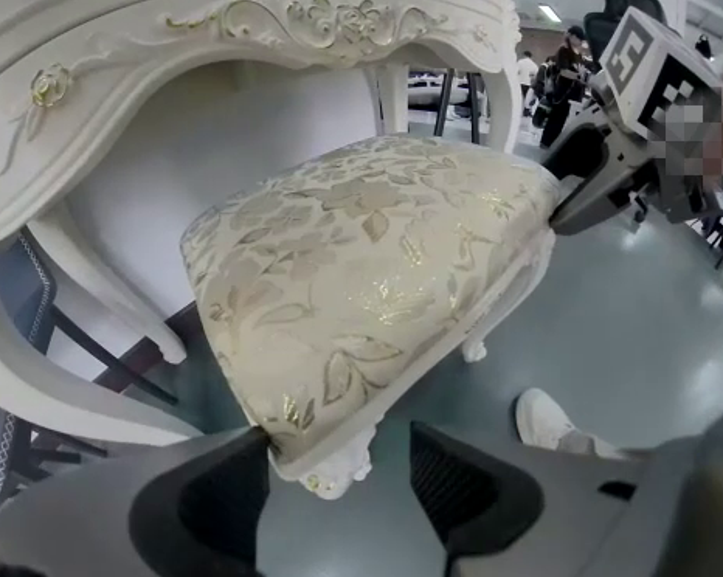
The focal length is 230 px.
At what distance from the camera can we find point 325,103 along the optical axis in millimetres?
562

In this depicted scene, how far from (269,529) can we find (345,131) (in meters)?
0.964

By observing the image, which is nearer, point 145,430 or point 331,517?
point 145,430

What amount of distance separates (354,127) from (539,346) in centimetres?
75.8

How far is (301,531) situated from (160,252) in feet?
2.140

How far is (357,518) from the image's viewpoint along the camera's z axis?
0.279 metres

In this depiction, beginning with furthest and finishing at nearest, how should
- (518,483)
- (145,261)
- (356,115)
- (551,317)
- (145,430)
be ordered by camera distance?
1. (356,115)
2. (551,317)
3. (145,261)
4. (145,430)
5. (518,483)

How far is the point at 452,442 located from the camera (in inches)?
2.44

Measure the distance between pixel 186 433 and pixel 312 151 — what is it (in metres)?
0.725

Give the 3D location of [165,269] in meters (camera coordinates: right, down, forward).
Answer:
(-0.474, -0.060, 0.459)

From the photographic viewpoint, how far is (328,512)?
285 millimetres

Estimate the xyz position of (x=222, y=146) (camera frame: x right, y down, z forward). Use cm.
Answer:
(-31.7, -34.8, 46.2)

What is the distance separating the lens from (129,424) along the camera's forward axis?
17.0 centimetres

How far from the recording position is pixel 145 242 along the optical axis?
400 mm

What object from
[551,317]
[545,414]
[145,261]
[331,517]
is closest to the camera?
[331,517]

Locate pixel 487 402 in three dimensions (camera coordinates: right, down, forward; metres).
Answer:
(0.249, 0.213, 0.396)

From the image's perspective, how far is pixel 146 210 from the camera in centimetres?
38.1

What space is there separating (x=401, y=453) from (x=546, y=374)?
352mm

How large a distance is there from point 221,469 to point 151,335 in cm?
62.1

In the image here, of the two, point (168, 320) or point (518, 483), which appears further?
point (168, 320)

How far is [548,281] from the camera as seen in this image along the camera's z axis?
582 mm

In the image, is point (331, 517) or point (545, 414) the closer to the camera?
point (331, 517)

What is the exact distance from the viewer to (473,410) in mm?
388
